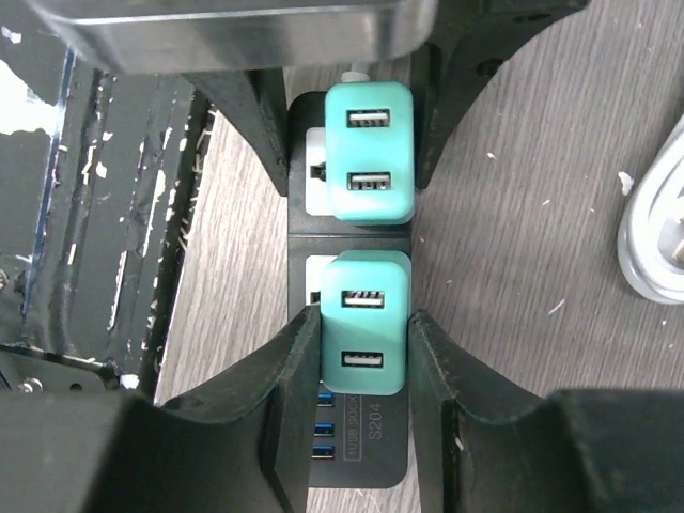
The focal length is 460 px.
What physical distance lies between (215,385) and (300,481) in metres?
0.04

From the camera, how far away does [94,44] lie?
0.163 feet

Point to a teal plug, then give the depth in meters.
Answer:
(370,155), 0.135 meters

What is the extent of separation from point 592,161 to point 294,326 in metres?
0.16

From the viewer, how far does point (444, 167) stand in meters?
0.21

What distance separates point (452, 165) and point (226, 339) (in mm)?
134

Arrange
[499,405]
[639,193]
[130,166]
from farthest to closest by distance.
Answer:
[130,166] > [639,193] > [499,405]

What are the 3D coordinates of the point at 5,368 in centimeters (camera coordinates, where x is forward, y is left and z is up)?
(22.8, 15.9, -5.3)

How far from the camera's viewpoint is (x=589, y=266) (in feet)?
0.68

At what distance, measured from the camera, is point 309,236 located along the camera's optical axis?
0.17 m

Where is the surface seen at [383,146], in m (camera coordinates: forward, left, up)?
(0.134, -0.012, 0.032)

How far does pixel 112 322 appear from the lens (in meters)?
0.23

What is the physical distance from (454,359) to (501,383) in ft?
0.05

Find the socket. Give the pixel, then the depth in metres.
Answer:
(373, 454), 0.175 metres

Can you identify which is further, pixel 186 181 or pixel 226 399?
pixel 186 181

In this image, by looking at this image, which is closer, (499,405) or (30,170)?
(499,405)

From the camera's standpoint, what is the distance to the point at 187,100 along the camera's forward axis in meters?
0.22

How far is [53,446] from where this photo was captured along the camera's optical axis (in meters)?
0.03

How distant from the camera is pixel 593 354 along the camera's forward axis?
208 millimetres
